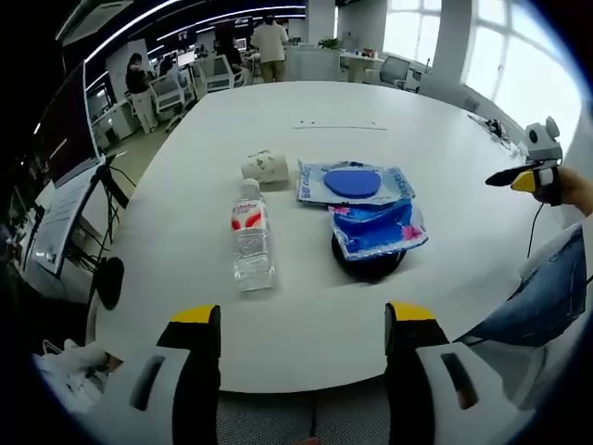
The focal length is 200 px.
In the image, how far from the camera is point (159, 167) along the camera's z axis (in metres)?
0.428

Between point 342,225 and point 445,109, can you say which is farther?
point 445,109

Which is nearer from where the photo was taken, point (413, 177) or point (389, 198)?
point (389, 198)

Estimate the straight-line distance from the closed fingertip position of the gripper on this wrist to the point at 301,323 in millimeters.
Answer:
129

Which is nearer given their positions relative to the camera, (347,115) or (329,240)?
(329,240)

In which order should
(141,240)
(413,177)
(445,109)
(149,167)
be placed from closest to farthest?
1. (141,240)
2. (413,177)
3. (149,167)
4. (445,109)

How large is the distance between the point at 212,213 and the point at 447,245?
437 mm

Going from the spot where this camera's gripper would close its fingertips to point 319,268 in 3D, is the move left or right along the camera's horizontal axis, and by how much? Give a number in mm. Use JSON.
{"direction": "right", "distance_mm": 25}

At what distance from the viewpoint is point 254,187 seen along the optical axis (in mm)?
308

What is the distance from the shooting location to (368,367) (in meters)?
0.185

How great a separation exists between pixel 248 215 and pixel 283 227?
0.242 feet

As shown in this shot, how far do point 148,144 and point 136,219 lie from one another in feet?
9.433

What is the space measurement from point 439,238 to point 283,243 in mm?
280

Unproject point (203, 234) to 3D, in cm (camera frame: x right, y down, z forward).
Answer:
(-17.0, 2.4, 30.3)

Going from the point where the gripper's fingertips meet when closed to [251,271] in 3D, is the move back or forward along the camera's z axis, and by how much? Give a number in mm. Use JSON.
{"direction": "forward", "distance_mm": 110}

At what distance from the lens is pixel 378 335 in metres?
0.211

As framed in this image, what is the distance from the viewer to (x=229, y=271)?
26.6 cm

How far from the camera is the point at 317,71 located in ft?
4.148

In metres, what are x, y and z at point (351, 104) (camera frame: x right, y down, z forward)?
(0.187, -0.447, 0.646)

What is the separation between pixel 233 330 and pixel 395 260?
0.240m

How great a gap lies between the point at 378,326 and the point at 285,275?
5.77 inches

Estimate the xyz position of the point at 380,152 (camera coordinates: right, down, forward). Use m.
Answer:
(0.193, -0.169, 0.443)

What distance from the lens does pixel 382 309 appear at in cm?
23.2

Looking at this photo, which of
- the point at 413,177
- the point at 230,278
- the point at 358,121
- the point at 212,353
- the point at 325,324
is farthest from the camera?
the point at 358,121

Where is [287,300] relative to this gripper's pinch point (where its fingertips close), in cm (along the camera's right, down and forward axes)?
(-1.8, 5.6, 11.9)

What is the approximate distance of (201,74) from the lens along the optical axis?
6.087 ft

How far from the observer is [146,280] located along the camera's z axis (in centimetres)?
24.5
